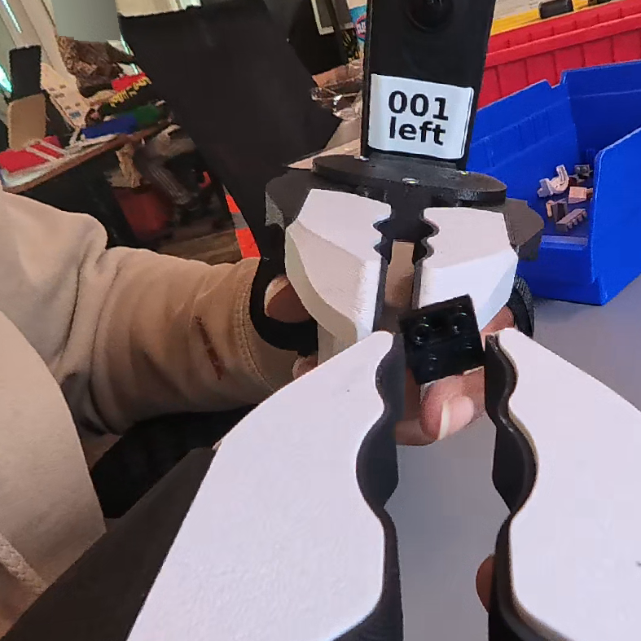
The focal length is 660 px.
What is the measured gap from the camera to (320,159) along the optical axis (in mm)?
250

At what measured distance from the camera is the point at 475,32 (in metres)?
0.23

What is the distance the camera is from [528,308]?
0.728 feet

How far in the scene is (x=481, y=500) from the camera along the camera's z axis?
28.5 centimetres

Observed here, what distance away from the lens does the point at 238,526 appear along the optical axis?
0.274 feet

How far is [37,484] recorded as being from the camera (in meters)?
0.29

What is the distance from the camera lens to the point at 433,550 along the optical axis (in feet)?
0.88
